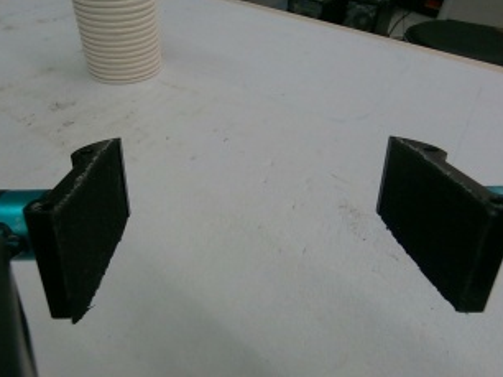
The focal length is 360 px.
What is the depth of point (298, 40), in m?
0.420
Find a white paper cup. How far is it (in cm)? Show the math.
Pixel: (115, 4)
Endpoints: (81, 34), (156, 27)
Span in the image = sqrt((156 - 81)**2 + (34 - 27)**2) = 75 px
Real span ~ 6.7 cm
Distance from the camera = focal length * real span / span in the image = 360 * 6.7 / 75 = 32.2 cm
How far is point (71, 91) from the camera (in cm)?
32.4
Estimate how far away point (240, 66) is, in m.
0.367
